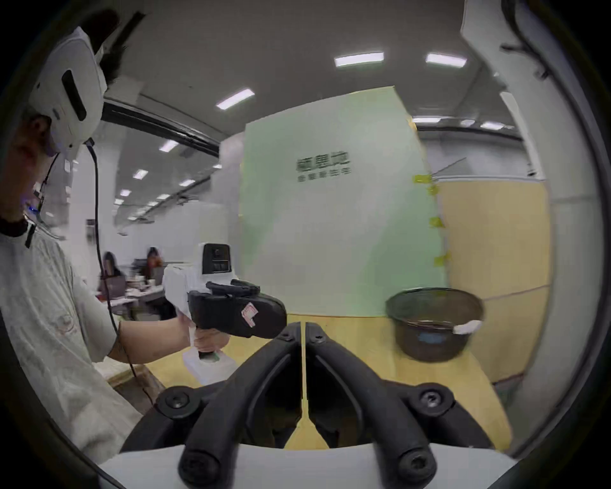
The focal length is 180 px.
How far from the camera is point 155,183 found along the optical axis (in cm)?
445.8

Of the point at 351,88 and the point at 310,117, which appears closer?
the point at 310,117

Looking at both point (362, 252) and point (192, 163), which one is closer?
point (362, 252)

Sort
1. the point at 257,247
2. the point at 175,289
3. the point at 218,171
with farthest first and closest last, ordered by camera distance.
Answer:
the point at 218,171 > the point at 257,247 > the point at 175,289

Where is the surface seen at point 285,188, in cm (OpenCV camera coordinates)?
(-11.6, -32.9, 103.0)

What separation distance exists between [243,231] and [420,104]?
6135 mm

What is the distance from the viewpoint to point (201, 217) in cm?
90.5

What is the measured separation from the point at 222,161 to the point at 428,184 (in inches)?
61.18

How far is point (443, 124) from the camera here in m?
3.51

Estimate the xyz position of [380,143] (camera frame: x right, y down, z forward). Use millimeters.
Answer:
(415, -565, 853)

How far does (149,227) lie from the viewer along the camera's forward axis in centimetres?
446.1

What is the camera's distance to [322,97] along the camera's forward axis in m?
4.22

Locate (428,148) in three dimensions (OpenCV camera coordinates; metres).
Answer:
(3.924, -3.089, 4.377)

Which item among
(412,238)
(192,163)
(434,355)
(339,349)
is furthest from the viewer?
(192,163)

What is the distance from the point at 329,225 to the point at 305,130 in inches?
25.73

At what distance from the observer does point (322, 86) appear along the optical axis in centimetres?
374.4

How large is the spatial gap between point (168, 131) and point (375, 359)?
4.75m

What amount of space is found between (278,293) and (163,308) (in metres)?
1.85

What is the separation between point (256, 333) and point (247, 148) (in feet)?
4.40

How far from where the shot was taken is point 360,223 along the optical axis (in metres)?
0.87

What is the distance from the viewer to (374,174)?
85.8cm

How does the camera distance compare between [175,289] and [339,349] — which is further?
[175,289]

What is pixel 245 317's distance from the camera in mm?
151
